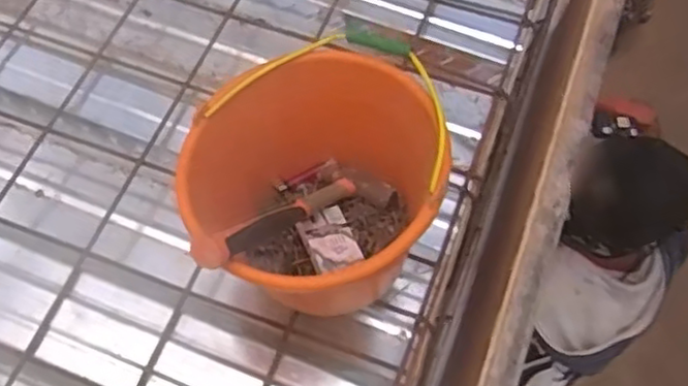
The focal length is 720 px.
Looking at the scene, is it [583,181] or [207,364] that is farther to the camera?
[583,181]

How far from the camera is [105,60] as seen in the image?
1.140m

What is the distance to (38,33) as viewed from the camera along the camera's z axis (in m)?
1.173

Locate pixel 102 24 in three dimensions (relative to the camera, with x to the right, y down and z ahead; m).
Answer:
(-0.423, -0.297, 1.259)

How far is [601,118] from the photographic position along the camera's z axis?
4.779ft

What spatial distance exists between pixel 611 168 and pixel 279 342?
2.697ft

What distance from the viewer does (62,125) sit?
1.068 m

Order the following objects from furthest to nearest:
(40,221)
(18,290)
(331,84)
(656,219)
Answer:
1. (656,219)
2. (40,221)
3. (18,290)
4. (331,84)

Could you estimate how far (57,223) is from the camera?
1.109 metres

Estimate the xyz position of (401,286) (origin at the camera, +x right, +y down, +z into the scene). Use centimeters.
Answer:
(8.2, 13.4, 102.8)

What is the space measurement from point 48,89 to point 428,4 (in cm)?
62.4

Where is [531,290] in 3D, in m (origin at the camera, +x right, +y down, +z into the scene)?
(0.230, 0.120, 0.881)

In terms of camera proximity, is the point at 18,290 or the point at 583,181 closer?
the point at 18,290

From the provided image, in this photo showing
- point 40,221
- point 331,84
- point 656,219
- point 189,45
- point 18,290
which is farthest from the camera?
point 656,219

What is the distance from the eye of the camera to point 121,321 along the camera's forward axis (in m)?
0.928

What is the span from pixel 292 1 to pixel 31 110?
46.4 cm

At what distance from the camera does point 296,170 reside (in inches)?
38.07

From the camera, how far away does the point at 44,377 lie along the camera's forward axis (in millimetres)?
916

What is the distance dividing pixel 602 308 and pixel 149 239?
0.881 m

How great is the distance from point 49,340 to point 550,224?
0.655 m

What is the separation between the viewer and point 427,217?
2.406ft
